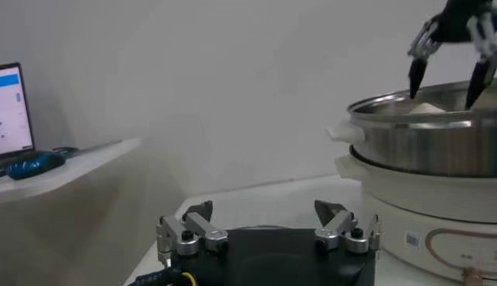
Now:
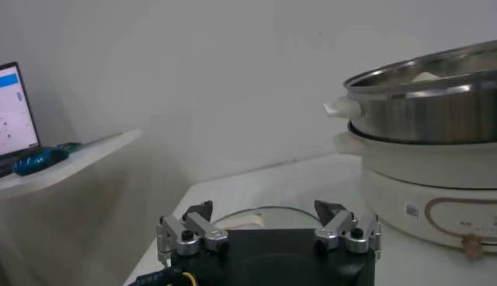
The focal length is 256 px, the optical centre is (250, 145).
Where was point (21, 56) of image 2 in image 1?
[25, 58]
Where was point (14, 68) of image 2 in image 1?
[16, 69]
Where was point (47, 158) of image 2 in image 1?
[44, 164]
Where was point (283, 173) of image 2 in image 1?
[280, 192]
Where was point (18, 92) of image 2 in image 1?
[17, 93]
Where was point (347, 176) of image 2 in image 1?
[344, 199]
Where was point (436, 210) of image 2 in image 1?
[436, 240]
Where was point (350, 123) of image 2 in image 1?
[352, 147]
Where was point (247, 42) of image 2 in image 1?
[252, 60]
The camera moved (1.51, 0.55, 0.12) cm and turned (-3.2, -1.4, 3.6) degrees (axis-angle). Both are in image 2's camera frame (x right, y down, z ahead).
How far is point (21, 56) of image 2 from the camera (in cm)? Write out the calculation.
Match in image 1: (25, 58)
Lens distortion: small
Without the rotation = (25, 58) rotated by (3.2, 1.4, -3.6) degrees = (26, 58)
Parallax in x = 26 - 21 = 5 px, too small to triangulate
Depth by eye ≈ 73.1 cm
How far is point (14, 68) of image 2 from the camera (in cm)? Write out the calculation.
Match in image 1: (16, 69)
Lens distortion: small
Without the rotation = (16, 69) rotated by (3.2, 1.4, -3.6) degrees = (19, 70)
Parallax in x = 19 - 14 = 5 px, too small to triangulate
Depth by eye ≈ 68.6 cm
